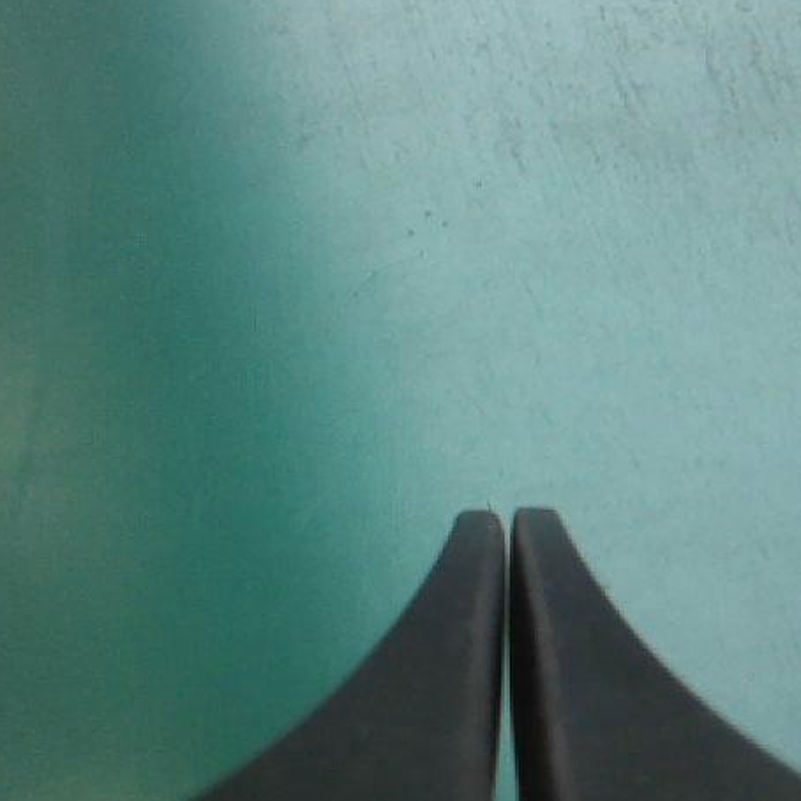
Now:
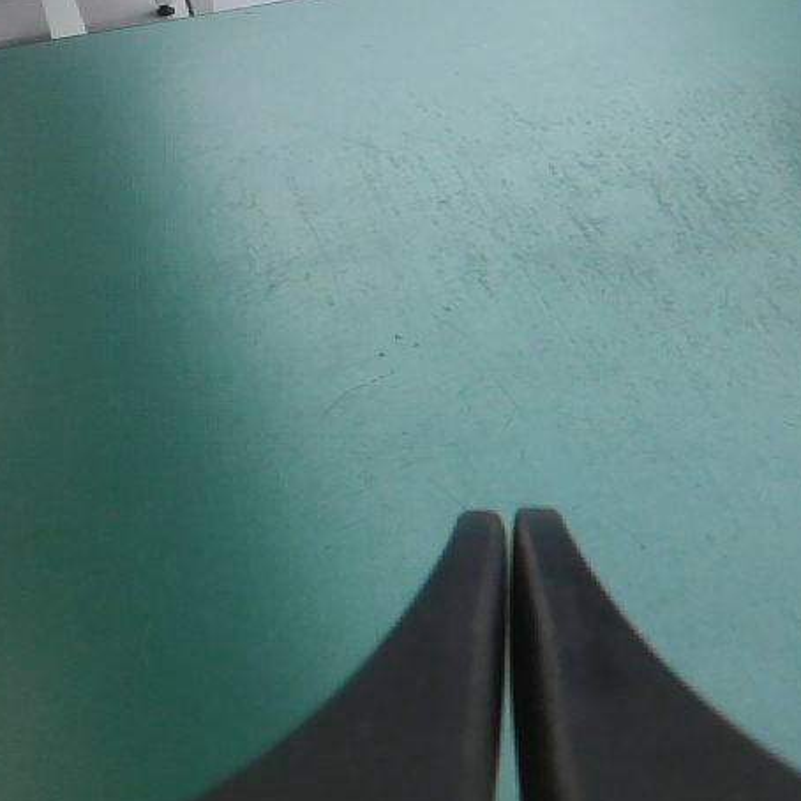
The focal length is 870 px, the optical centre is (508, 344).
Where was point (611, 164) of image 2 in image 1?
[665, 12]
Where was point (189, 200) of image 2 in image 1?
[214, 15]
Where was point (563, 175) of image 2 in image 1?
[612, 22]
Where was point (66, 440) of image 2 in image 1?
[108, 298]
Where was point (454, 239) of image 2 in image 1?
[490, 96]
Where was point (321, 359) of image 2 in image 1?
[351, 232]
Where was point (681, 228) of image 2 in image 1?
[727, 106]
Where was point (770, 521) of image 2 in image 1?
[755, 448]
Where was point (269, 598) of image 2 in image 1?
[301, 481]
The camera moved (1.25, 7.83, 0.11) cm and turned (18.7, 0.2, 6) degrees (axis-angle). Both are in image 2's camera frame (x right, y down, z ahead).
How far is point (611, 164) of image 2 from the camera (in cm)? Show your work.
In image 1: (665, 12)
Lens distortion: small
With the camera's turn undone = (665, 12) rotated by (-18.7, -0.2, -6) degrees = (633, 297)
Shift in y = 297 - 164 = 133 px
Pixels from centre = 297 - 344 = -47 px
Depth = (focal length · move down - pixels from centre · move ahead) / shift = (870 · 7.83 - (-47) · 0.11) / 133 = (6812.1 - (-5.17)) / 133 = 6817.27 / 133 = 51.3 cm
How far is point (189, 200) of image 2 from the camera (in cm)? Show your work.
In image 1: (214, 15)
Lens distortion: small
With the camera's turn undone = (214, 15) rotated by (-18.7, -0.2, -6) degrees = (212, 343)
Shift in y = 343 - 200 = 143 px
Pixels from centre = 343 - 344 = -1 px
Depth = (focal length · move down - pixels from centre · move ahead) / shift = (870 · 7.83 - (-1) · 0.11) / 143 = (6812.1 - (-0.11)) / 143 = 6812.21 / 143 = 47.6 cm
